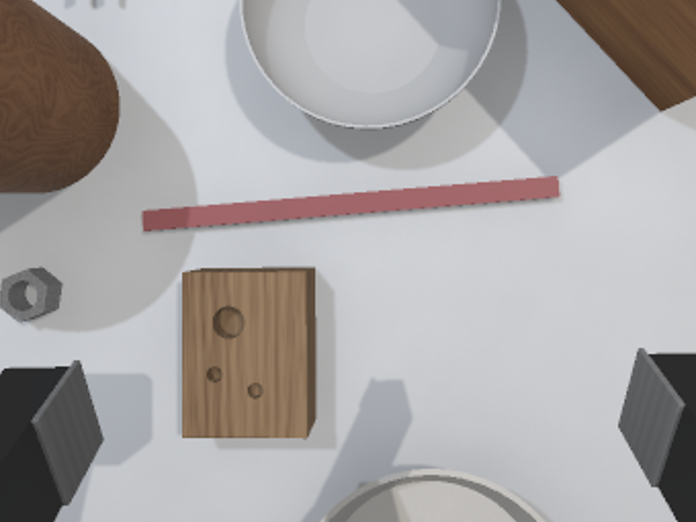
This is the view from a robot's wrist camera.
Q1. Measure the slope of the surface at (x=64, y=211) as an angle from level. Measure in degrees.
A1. 0 deg

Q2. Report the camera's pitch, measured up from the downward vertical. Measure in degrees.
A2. 7 deg

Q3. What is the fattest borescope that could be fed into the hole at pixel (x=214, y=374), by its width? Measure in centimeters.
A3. 0.6 cm

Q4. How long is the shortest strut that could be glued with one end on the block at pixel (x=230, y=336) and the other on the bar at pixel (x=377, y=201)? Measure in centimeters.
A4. 1.8 cm

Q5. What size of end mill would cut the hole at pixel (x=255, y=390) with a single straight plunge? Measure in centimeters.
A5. 0.6 cm

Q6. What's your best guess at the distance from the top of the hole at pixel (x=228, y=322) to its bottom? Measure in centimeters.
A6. 0.8 cm

